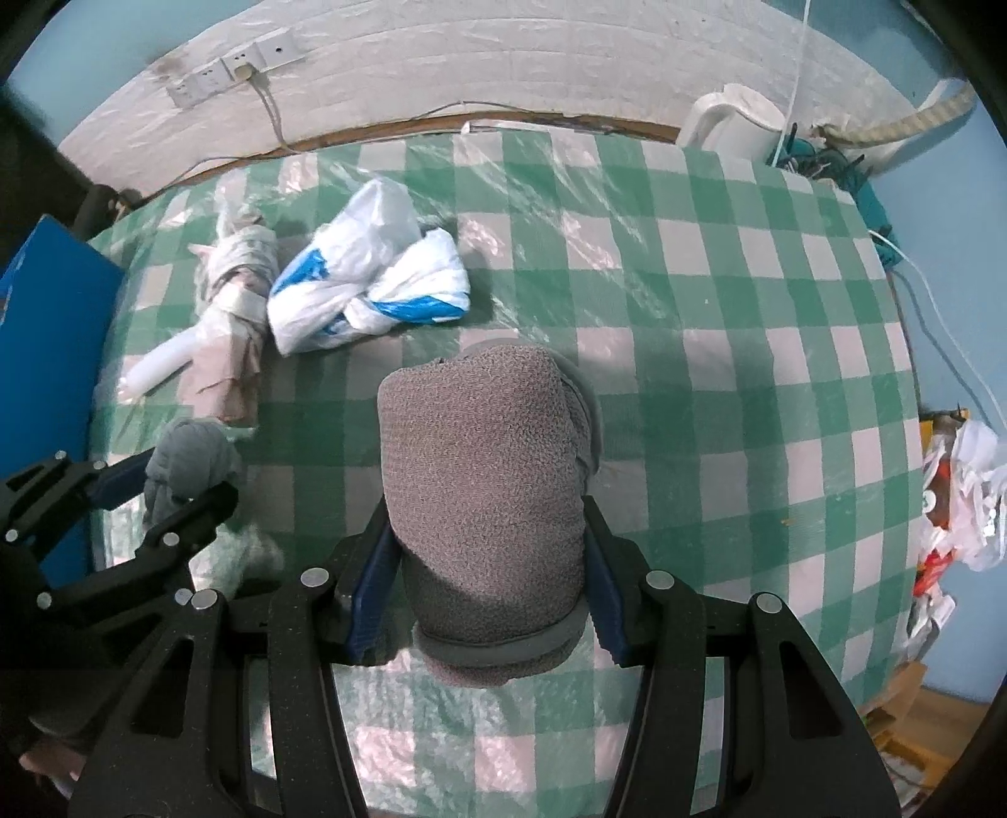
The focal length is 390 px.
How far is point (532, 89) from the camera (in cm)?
56.0
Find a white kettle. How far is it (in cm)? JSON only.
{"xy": [736, 120], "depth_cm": 38.4}
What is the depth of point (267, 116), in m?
0.565
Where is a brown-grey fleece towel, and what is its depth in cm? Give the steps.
Location: (488, 452)
Endpoints: (391, 522), (582, 509)
Apparent size = √((582 - 391)² + (522 - 509)²) = 191 px
Physical size ≈ 4.8 cm
Depth = focal length · physical size / apparent size = 390 · 4.8 / 191 = 9.8 cm
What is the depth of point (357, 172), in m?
0.199
